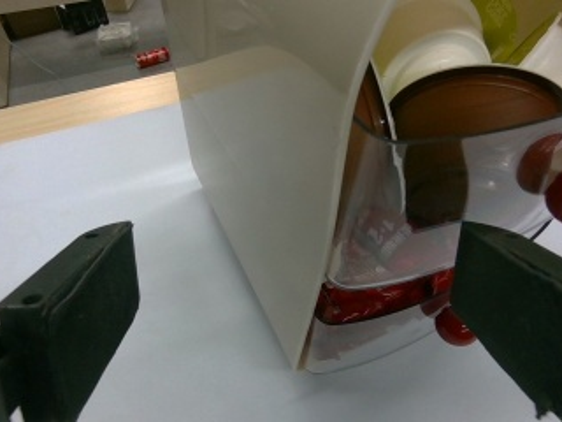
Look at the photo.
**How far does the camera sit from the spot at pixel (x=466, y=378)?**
Its depth is about 203 millimeters.

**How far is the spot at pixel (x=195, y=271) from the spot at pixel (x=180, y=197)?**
65 millimeters or so.

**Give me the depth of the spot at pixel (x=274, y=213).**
I'd say 130 millimeters.

